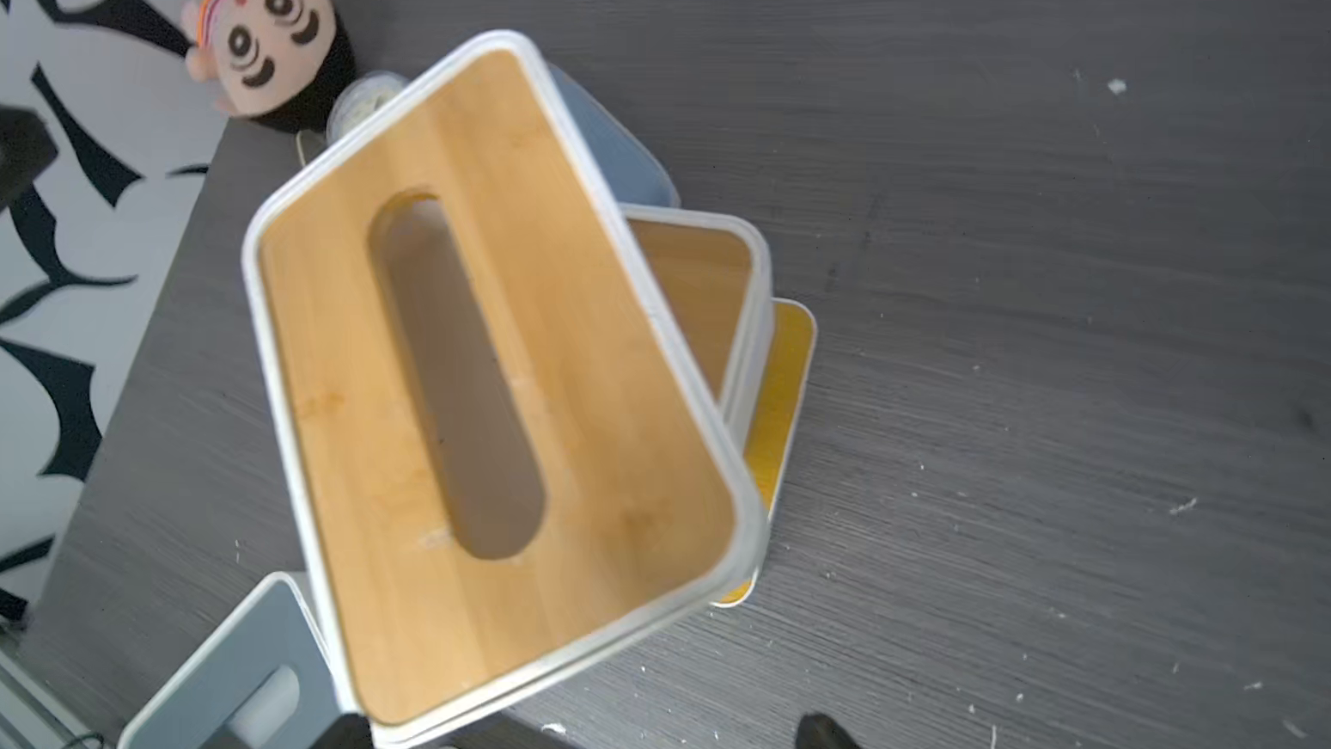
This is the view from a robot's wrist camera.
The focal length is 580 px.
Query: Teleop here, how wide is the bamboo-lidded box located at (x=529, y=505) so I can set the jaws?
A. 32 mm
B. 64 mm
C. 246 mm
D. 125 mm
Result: D. 125 mm
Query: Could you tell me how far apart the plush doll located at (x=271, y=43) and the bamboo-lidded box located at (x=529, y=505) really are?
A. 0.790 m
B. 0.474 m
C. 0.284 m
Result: B. 0.474 m
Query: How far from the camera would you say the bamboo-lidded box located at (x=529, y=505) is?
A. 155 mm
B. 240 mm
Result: A. 155 mm
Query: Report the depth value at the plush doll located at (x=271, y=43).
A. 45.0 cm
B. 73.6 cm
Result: A. 45.0 cm
